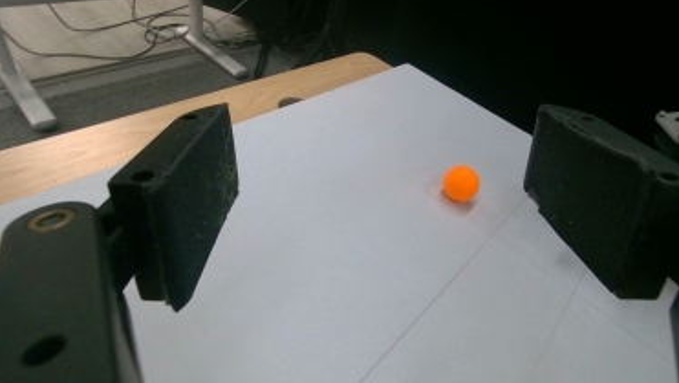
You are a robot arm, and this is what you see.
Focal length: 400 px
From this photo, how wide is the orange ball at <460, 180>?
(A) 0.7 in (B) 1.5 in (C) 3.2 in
B

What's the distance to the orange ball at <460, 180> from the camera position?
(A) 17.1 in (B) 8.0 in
A

